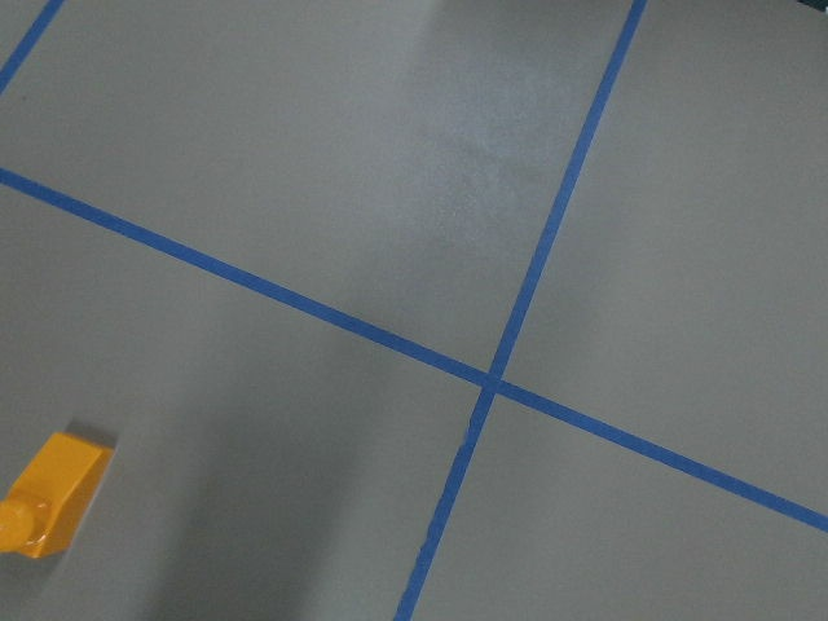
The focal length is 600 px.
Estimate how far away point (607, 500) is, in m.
0.400
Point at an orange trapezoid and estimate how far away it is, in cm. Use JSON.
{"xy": [52, 494], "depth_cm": 33.7}
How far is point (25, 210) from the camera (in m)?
0.403
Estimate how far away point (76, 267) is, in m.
0.398
